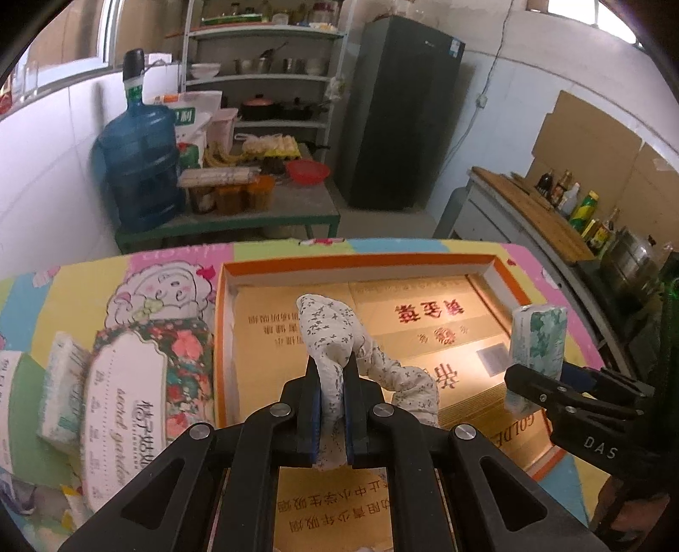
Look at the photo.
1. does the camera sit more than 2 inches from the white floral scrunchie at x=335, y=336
Yes.
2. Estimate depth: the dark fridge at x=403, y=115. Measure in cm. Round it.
140 centimetres or so.
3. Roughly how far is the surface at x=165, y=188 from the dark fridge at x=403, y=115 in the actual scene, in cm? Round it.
The distance is about 149 centimetres.
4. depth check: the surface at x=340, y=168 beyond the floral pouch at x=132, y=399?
Yes.
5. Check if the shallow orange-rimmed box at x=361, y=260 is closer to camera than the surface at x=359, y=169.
Yes.
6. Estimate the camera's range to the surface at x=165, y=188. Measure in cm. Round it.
That's 66 centimetres.
